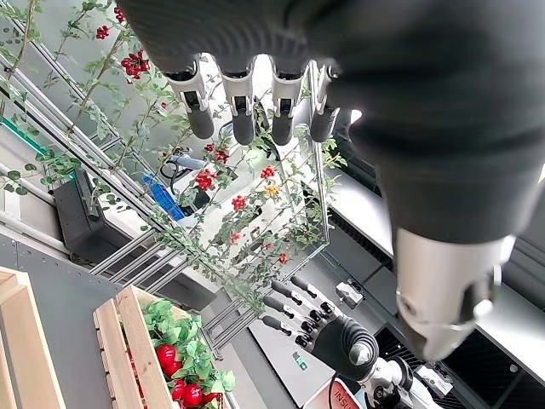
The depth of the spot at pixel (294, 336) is 42 cm.
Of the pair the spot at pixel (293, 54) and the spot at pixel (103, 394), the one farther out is the spot at pixel (103, 394).
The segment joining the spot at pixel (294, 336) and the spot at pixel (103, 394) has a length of 35 cm.
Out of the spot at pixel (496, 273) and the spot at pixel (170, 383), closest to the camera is the spot at pixel (496, 273).
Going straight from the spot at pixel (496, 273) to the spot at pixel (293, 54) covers 11 cm.
